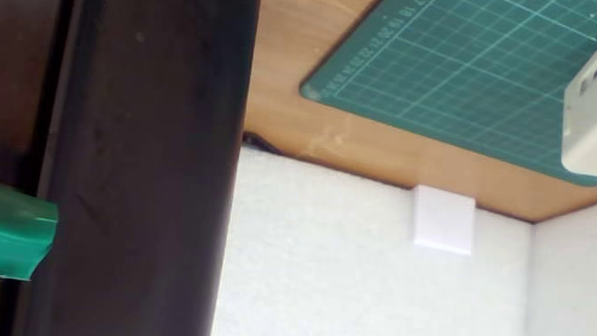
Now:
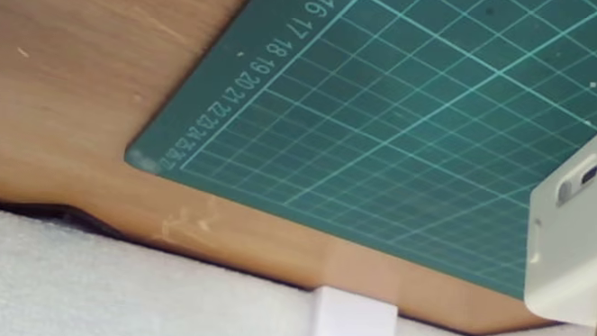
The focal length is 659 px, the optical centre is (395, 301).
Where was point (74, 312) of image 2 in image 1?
[257, 205]
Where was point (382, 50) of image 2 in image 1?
[467, 7]
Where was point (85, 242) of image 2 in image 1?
[259, 157]
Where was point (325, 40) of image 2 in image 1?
[434, 5]
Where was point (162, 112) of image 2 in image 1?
[330, 57]
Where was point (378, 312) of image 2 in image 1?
[460, 203]
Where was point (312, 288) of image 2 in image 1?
[411, 187]
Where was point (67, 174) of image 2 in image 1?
[255, 107]
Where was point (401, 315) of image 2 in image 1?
[478, 206]
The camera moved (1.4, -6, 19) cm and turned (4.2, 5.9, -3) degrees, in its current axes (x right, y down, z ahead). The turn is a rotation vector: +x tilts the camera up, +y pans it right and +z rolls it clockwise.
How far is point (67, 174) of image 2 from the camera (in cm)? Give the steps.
In image 1: (255, 107)
Lens distortion: small
With the camera's turn undone = (255, 107) rotated by (-4.2, -5.9, 3) degrees = (195, 145)
Disparity in x = 195 − 67 = 128 px
Pixels from centre = 195 − 395 = -200 px
Depth = (focal length × move right − pixels from centre × move ahead) ÷ disparity = (659 × 1.4 − (-200) × 19) ÷ 128 = (922.6 − (-3800)) ÷ 128 = 4722.6 ÷ 128 = 36.9 cm
